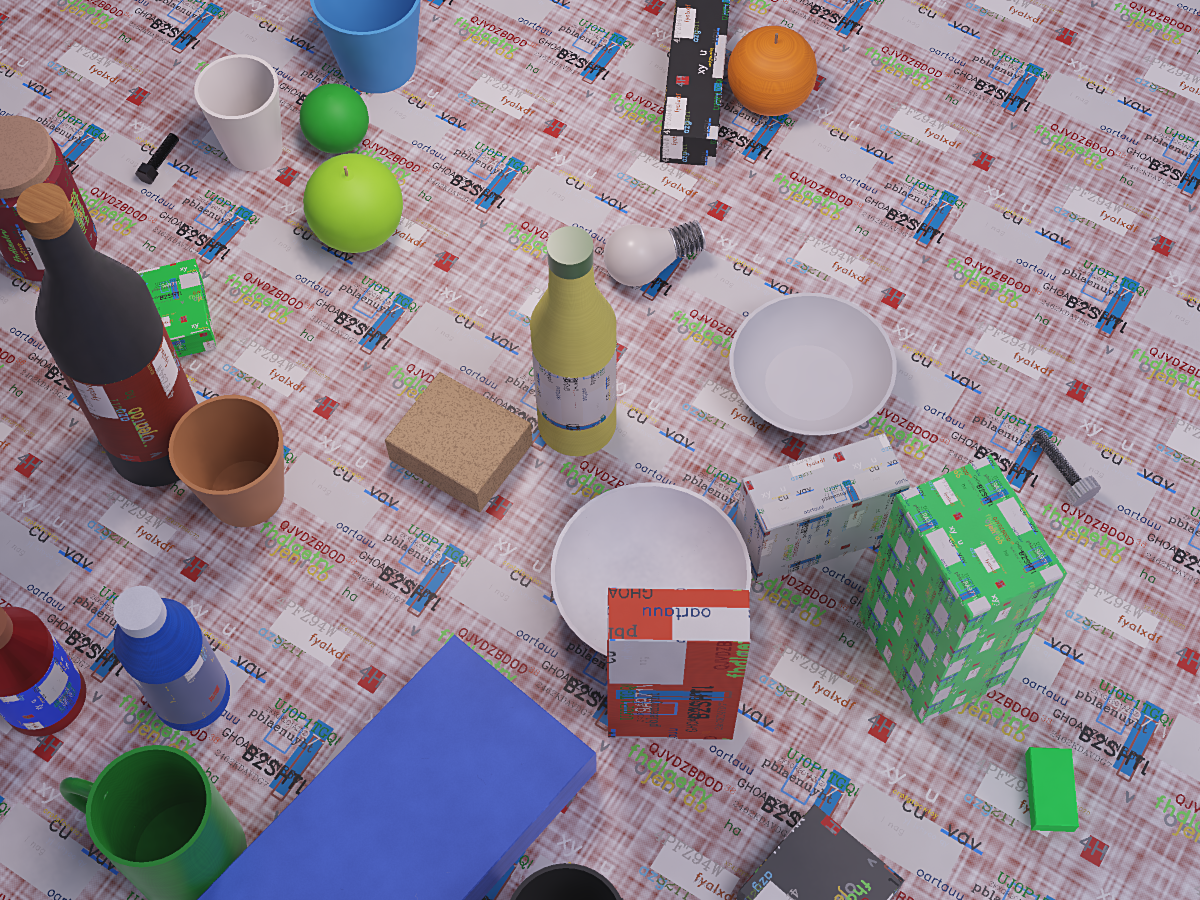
line length the surface at (x=1191, y=745) to the bowl located at (x=642, y=551) (m) ... 0.4
Distance (the bottle located at (x=169, y=659), the surface at (x=416, y=429)) (m) ... 0.3
distance camera to the bowl located at (x=642, y=551) (m) ... 1.2
depth of the surface at (x=1016, y=485) (m) ... 1.3
distance from the surface at (x=1016, y=485) to the bulb located at (x=649, y=250) (m) ... 0.3
viewer distance to the bulb located at (x=649, y=250) (m) ... 1.3
3D dist the surface at (x=146, y=29) to the surface at (x=397, y=696) (m) ... 0.7
